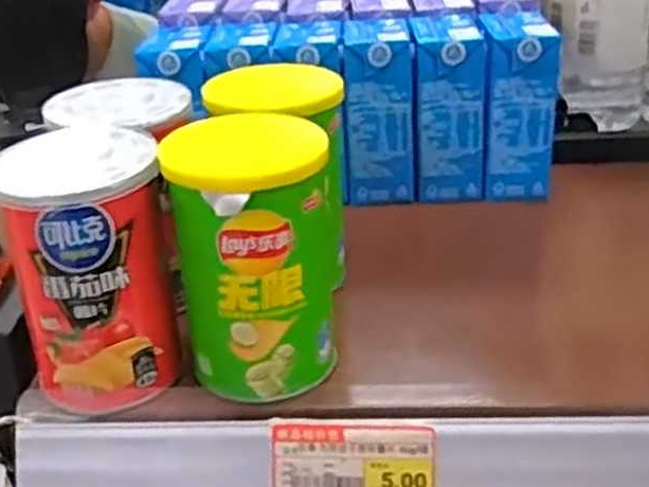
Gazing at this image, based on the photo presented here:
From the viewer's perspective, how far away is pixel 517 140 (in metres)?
0.537

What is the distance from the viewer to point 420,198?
0.555 m

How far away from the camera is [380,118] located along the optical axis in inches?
20.89

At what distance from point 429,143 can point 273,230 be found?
0.738 ft

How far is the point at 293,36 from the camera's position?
0.537 metres

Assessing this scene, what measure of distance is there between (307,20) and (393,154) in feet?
0.365

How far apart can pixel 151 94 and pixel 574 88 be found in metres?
0.379

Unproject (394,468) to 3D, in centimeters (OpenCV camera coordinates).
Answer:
(3.0, 9.6, 36.3)

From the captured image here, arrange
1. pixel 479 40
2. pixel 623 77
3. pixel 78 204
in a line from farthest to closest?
pixel 623 77 → pixel 479 40 → pixel 78 204

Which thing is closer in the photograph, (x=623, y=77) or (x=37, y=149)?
(x=37, y=149)

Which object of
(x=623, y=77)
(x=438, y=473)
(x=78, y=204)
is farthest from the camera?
(x=623, y=77)

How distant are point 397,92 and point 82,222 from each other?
0.253 m

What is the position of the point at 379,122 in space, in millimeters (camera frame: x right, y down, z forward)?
(34, -76, 532)

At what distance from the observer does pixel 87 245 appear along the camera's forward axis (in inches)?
13.22

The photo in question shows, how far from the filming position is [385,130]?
535 millimetres

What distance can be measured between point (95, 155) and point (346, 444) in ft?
0.526

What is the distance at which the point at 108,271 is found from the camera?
34.4cm

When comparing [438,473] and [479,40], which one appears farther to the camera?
[479,40]

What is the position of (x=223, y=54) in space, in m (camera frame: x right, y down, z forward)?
(-0.061, -0.115, 0.516)

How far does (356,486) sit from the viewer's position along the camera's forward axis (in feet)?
1.194

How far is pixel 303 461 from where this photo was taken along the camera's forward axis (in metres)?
0.364

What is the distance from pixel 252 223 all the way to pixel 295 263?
0.028 meters

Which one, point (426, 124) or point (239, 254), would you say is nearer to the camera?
point (239, 254)
